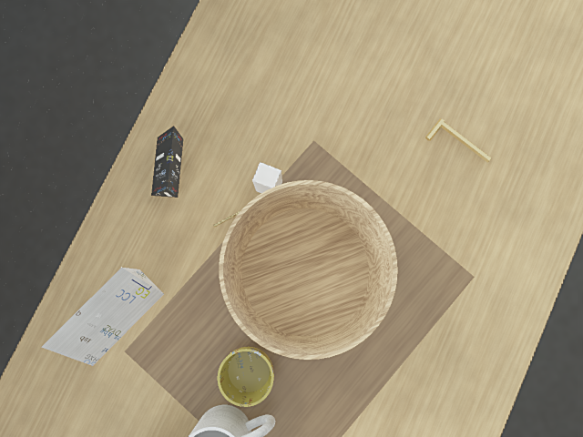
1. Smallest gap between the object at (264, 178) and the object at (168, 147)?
10.1 cm
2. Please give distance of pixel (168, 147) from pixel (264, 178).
13.1 cm
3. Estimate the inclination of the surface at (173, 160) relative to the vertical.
3 degrees
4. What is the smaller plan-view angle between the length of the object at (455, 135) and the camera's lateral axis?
39 degrees
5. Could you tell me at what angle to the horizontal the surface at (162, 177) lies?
59 degrees
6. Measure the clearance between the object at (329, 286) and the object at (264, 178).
0.8 cm
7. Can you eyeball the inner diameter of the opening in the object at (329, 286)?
17.9 cm
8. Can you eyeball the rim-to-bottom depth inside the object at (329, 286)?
11.3 cm
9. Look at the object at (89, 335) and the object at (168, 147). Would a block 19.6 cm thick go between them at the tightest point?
no
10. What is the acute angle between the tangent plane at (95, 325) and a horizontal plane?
59 degrees
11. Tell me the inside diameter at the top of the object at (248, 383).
5.9 cm
